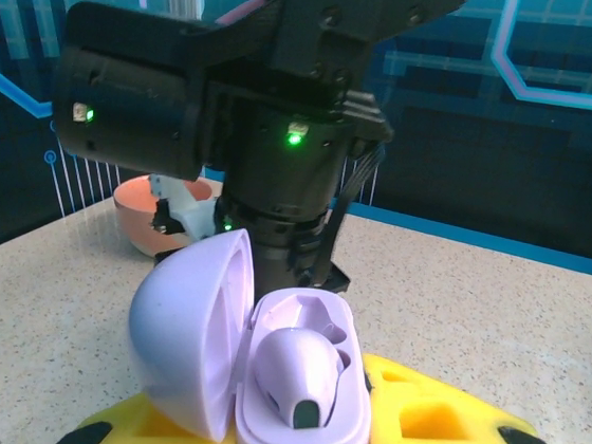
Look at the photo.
Does the surface at 162,217 appear deeper in the image than the surface at 104,74?

yes

Depth difference? the surface at 11,201 vs. the surface at 294,186.

about 34.2 centimeters

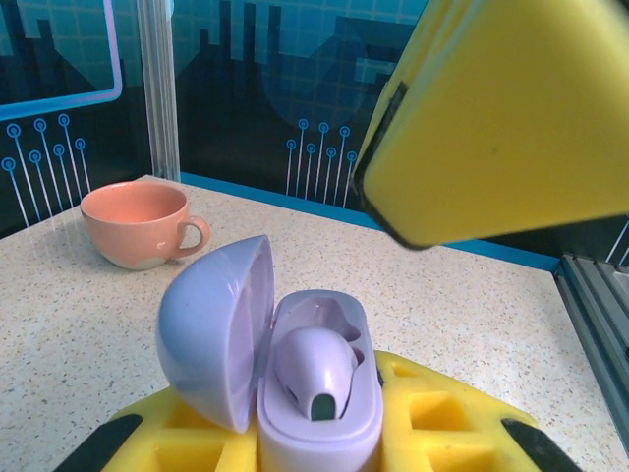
Does the lilac case at 320,431 appear deeper in the image than the surface at 626,364?

no

Depth difference? the surface at 337,118 vs. the surface at 147,252.

about 19.6 centimeters

